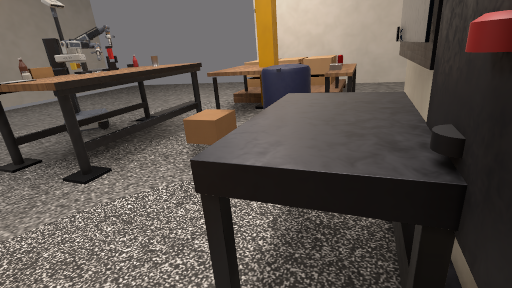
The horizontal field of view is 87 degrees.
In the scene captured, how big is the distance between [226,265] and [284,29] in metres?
6.850

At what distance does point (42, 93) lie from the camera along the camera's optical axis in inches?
315.08

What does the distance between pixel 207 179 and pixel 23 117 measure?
267.24 inches

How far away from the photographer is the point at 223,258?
0.809 metres

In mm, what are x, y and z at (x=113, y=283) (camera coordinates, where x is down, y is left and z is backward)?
(650, 664, -1252)

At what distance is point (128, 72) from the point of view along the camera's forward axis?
8.852ft

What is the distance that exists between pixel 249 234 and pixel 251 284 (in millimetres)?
341

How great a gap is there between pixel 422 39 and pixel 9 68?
9.668 m

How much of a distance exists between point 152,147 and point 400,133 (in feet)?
9.262

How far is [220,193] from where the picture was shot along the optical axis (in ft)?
2.297

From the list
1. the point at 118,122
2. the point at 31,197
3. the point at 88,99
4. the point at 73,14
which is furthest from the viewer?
the point at 73,14

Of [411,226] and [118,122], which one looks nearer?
[411,226]

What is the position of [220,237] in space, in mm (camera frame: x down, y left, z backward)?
(272, 103, -783)

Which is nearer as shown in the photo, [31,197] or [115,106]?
[31,197]

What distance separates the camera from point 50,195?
2.145m

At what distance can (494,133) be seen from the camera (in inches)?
15.56

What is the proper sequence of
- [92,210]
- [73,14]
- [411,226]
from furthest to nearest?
[73,14]
[92,210]
[411,226]

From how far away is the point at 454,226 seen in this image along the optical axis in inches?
20.26

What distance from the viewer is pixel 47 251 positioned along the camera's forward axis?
4.930 feet

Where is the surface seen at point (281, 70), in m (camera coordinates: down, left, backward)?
(-0.798, -0.277, -2.920)

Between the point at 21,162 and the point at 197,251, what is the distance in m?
2.571

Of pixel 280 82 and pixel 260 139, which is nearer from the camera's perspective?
pixel 260 139

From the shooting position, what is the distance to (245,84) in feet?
17.643
